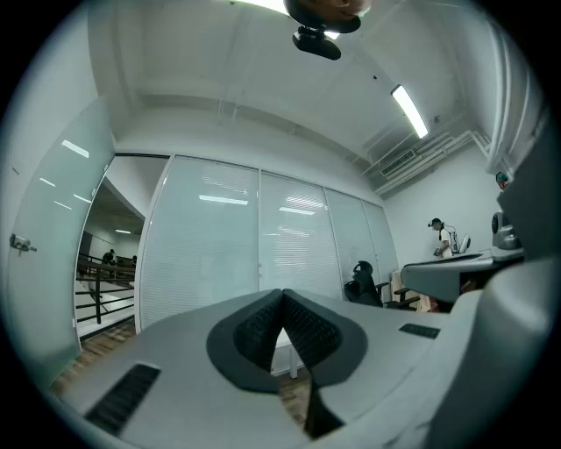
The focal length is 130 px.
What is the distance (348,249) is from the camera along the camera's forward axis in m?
1.787

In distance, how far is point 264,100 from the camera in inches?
62.95

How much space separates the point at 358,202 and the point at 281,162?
5.708 ft

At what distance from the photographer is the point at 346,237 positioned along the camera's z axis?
1.866 m

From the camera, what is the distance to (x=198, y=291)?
91.5 cm

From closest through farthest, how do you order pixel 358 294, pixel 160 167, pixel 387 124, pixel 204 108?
1. pixel 358 294
2. pixel 160 167
3. pixel 204 108
4. pixel 387 124

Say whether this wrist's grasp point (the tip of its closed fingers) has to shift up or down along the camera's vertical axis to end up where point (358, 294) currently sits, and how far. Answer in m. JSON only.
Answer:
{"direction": "down", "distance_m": 0.542}

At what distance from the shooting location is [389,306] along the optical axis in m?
1.110

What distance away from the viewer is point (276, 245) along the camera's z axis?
1.364 m

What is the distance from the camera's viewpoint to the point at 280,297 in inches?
3.85

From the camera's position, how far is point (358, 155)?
105.83 inches

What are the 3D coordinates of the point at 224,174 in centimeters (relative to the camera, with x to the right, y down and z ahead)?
(-63.4, -54.1, 141.0)

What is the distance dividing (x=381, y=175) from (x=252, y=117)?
11.849ft

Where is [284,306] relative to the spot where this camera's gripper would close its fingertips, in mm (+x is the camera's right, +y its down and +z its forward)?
(-4, 17, -11)

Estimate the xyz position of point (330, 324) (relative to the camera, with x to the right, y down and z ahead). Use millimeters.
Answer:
(26, 54, 57)

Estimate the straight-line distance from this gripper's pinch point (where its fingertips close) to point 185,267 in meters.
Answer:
1.196

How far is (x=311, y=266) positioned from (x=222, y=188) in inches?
51.54

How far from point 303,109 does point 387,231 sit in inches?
121.77

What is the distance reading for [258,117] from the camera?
2030mm

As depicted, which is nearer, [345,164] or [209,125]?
[209,125]

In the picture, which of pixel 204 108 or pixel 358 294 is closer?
pixel 358 294

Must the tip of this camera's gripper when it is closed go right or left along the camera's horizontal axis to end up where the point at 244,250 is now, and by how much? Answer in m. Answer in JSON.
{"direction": "left", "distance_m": 0.338}

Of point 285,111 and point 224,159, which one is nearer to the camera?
point 224,159

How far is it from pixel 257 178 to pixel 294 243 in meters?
0.904

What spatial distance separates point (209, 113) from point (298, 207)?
214.2cm

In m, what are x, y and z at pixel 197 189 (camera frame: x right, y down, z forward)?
(-0.847, -0.331, 1.215)

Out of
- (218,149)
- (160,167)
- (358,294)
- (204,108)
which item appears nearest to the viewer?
(358,294)
